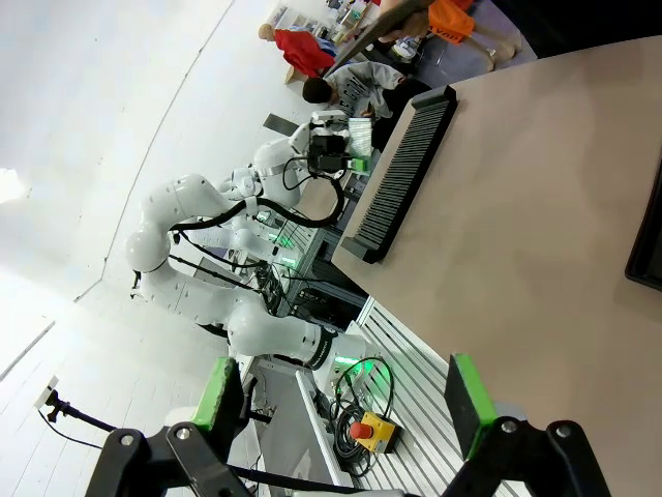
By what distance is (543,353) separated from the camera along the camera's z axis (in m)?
0.393

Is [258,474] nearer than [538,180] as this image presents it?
No

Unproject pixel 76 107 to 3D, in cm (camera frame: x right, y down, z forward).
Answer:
(-365.8, -212.4, 410.0)

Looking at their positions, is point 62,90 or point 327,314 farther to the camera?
point 62,90

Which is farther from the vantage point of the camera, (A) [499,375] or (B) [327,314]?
(B) [327,314]

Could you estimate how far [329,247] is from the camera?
86.55 inches

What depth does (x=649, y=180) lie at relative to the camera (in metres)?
0.323

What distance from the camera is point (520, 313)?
17.89 inches

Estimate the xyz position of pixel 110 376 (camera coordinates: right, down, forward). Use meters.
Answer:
(-2.183, 1.178, 3.064)

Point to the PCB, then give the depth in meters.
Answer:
[359, 132], 0.799 meters

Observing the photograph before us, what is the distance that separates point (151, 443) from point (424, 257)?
676 millimetres

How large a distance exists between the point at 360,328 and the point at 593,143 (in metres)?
0.845

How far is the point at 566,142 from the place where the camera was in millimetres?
474

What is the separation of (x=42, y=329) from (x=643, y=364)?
4309 millimetres

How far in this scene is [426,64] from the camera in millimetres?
3543

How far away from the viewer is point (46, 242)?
439.6 centimetres

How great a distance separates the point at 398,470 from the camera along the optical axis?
0.713 metres

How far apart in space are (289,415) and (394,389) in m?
0.500
